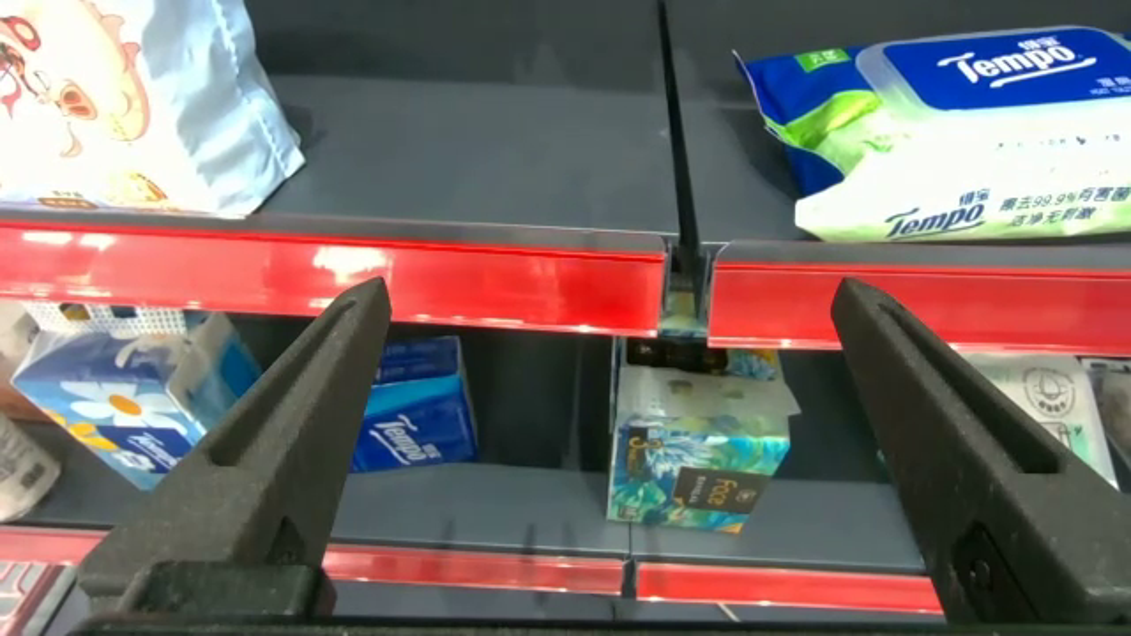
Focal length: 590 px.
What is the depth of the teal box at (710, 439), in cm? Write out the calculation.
Physical size ≈ 13.4 cm
Edge pixels: (613, 433), (789, 445)
Apparent size = sqrt((789 - 613)^2 + (445 - 433)^2) = 176 px
Distance = focal length * physical size / apparent size = 590 * 13.4 / 176 = 44.9 cm
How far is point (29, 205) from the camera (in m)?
0.237
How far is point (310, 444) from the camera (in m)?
0.088
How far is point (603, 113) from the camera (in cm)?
31.8
